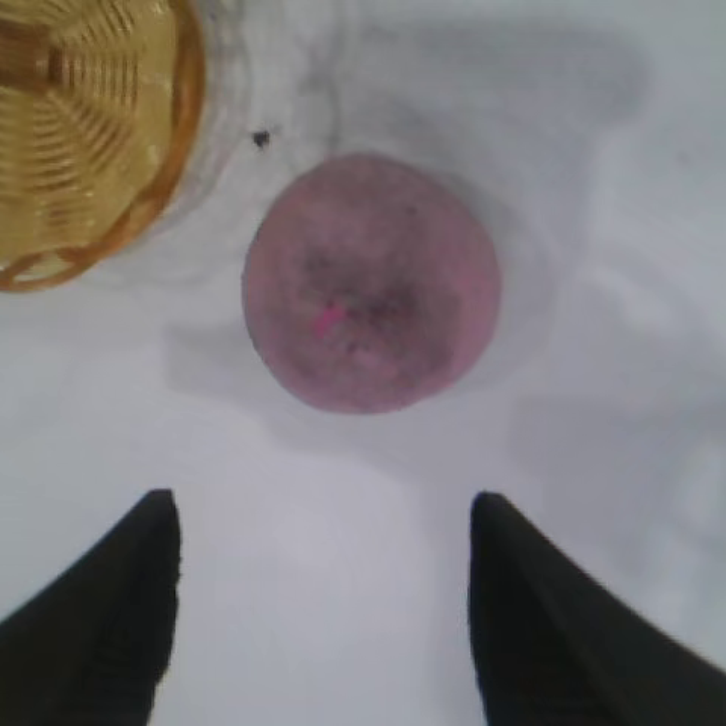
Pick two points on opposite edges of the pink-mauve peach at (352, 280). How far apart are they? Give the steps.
Real size ≈ 6.1 cm
Endpoints: (265, 222), (474, 362)
Size in pixels = √((474 − 265)² + (362 − 222)²) = 252 px
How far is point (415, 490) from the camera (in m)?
0.229
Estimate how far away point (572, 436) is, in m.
0.217
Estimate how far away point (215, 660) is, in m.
0.254
